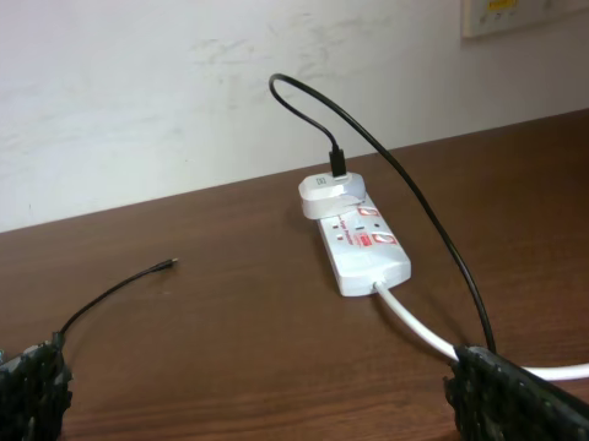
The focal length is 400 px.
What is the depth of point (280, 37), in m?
0.53
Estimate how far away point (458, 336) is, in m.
0.29
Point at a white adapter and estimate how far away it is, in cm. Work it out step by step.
Pixel: (333, 195)
Edge pixels: (302, 200), (364, 187)
Size in pixels = sqrt((364 - 302)**2 + (200 - 187)**2) = 63 px
Actual size ~ 6.9 cm
Depth = focal length * actual size / size in pixels = 400 * 6.9 / 63 = 43.8 cm
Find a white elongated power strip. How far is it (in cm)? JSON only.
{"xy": [368, 257], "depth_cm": 35.4}
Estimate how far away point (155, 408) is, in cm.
29.2
